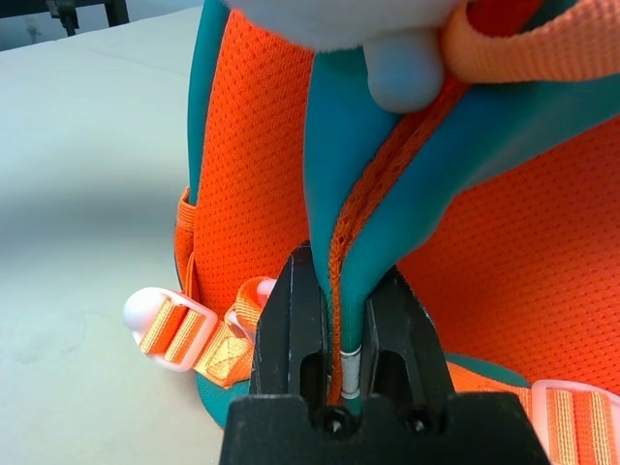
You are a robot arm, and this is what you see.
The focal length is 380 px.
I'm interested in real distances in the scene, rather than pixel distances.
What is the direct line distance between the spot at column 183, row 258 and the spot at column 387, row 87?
~12.3 cm
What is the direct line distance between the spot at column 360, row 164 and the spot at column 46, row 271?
~27.0 cm
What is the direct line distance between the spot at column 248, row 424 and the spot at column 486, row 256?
~9.2 cm
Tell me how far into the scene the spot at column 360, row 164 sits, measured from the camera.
8.0 cm or so.
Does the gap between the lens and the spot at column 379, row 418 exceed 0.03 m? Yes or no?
Yes
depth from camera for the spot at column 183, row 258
Its depth is about 16.5 cm.
